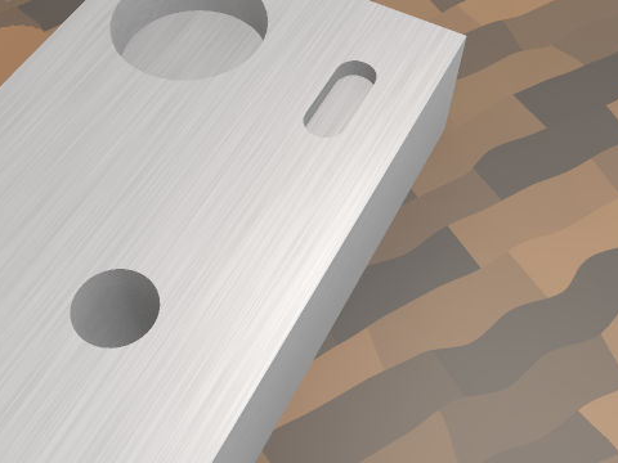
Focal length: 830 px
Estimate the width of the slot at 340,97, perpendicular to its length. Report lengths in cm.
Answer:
about 1.3cm
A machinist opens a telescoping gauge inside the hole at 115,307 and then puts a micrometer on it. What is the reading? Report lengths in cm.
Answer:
about 2.3cm
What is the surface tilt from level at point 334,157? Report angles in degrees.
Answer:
about 0 degrees
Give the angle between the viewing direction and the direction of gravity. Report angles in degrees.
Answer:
about 33 degrees
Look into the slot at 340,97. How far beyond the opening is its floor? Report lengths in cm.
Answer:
about 0.7cm
